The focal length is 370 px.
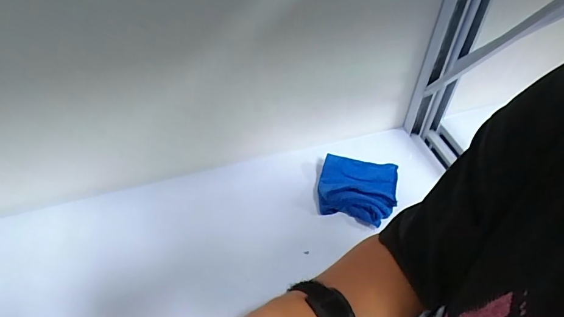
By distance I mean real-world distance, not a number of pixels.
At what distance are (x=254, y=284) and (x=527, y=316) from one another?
0.598 metres

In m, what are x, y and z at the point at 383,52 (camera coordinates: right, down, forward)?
(0.276, -0.289, 1.008)

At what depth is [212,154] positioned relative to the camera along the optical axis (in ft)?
3.585

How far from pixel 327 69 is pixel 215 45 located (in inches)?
12.12

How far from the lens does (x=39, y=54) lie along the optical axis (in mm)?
709

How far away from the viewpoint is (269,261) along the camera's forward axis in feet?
2.564

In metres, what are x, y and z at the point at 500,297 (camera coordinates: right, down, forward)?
(0.151, 0.095, 0.255)

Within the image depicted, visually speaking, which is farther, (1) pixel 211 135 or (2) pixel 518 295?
(1) pixel 211 135

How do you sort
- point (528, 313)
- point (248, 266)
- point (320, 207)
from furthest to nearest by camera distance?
point (320, 207) → point (248, 266) → point (528, 313)

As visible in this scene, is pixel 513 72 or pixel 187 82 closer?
pixel 187 82

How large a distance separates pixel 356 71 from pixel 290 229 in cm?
47.2

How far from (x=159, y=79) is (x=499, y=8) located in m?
0.777

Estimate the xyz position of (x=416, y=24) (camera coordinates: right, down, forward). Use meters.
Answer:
(0.387, -0.385, 1.062)

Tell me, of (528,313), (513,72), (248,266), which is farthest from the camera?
(513,72)

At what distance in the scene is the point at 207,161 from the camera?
1.102 metres

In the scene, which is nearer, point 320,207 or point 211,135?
point 320,207

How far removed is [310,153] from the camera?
97.8 cm

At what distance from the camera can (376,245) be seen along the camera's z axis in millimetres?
365

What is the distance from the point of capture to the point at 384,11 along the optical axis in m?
0.882

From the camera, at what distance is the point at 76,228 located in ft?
2.598

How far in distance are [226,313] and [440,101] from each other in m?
0.737

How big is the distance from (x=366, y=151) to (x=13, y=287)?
900mm

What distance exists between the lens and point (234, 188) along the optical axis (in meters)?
0.854
